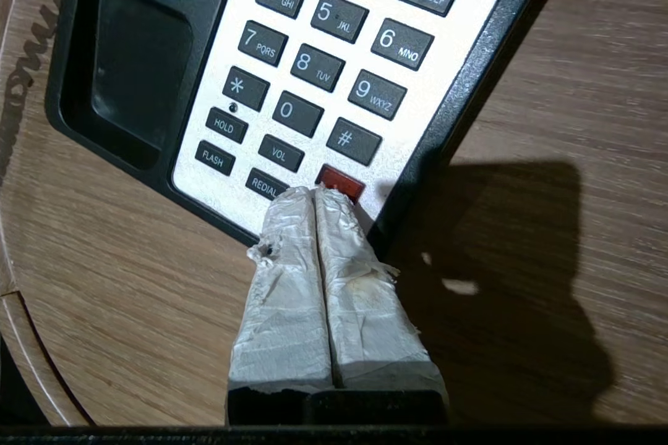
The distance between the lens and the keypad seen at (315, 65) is 12.2 centimetres.
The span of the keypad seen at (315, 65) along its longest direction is 1.5 centimetres.
